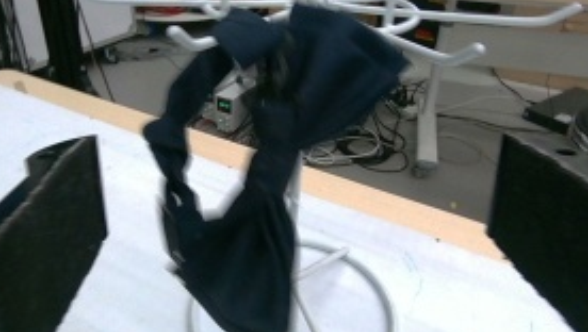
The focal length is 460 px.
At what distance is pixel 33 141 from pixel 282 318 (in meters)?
0.42

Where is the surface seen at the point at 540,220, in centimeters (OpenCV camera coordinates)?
(4.4, 1.0, 8.9)

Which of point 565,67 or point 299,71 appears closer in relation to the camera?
point 299,71

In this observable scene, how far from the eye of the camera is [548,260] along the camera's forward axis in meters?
0.09

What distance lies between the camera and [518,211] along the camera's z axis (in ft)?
0.31

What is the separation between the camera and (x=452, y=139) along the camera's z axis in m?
1.88

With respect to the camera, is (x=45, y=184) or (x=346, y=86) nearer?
(x=45, y=184)

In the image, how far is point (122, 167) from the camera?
44.8 centimetres

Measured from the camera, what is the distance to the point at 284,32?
0.516 feet

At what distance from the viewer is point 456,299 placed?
1.116ft

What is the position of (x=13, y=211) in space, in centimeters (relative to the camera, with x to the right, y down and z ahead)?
(-4.0, 0.7, 6.3)

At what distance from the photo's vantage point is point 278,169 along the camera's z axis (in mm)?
165

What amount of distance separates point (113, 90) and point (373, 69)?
2.21 metres

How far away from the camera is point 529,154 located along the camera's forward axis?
0.298ft

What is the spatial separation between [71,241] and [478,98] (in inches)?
92.38

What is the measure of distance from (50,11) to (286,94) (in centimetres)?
137.2

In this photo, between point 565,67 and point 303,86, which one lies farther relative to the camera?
point 565,67

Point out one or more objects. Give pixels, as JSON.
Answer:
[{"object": "dark bow tie", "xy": [275, 173]}]
